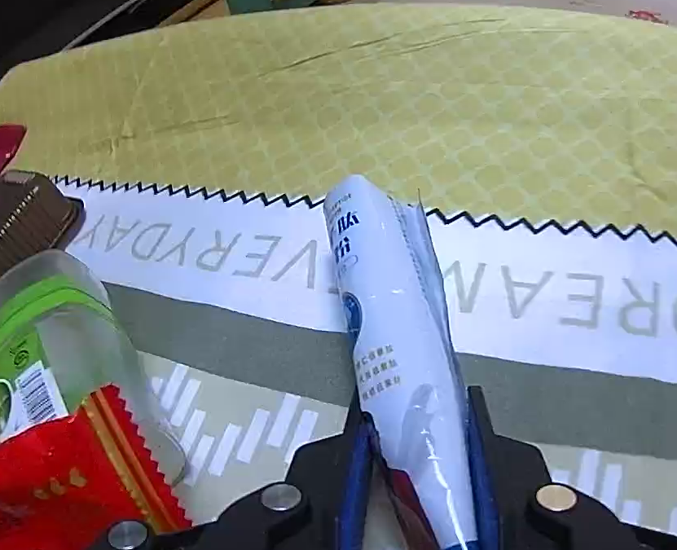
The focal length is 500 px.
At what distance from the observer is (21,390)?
0.111 metres

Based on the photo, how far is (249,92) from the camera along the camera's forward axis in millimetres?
229

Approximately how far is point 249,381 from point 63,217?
0.137 metres

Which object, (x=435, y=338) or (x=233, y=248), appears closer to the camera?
(x=435, y=338)

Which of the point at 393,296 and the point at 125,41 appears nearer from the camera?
the point at 393,296

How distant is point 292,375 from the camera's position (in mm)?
148

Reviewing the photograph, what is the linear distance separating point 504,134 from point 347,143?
6.3cm

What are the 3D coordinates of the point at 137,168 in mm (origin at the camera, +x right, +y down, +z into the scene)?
(-101, -52, 231)

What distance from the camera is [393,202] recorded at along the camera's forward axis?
0.494 ft

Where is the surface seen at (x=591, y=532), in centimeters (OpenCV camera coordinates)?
(3.8, 4.0, 6.3)

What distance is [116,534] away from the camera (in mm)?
70

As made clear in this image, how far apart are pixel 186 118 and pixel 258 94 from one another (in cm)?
4.1

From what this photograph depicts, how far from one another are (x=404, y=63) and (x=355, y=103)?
2.9 centimetres

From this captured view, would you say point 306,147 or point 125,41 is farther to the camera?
point 125,41

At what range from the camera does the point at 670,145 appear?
0.500 feet

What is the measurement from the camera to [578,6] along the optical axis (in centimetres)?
126.5

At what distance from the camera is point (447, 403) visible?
10.5 centimetres

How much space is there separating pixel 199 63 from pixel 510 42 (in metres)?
0.163

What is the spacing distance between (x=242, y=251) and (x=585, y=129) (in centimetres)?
13.6

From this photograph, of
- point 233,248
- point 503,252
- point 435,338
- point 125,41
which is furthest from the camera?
point 125,41

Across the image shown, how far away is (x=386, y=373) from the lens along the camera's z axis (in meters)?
0.112

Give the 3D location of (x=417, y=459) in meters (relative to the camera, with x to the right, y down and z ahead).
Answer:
(0.015, 0.037, 0.096)

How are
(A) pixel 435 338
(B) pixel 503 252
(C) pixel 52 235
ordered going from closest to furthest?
(A) pixel 435 338 → (B) pixel 503 252 → (C) pixel 52 235
